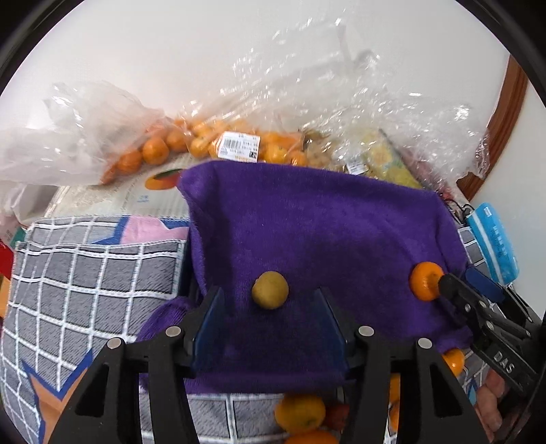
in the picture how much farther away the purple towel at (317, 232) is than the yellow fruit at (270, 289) 6.5 cm
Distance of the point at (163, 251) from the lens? 17.3 cm
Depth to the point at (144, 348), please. 6.5 cm
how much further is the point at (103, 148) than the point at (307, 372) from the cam 2.5 cm
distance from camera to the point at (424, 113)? 19.3 cm
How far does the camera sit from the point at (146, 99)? 25.1 cm
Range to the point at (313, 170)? 22.3 cm
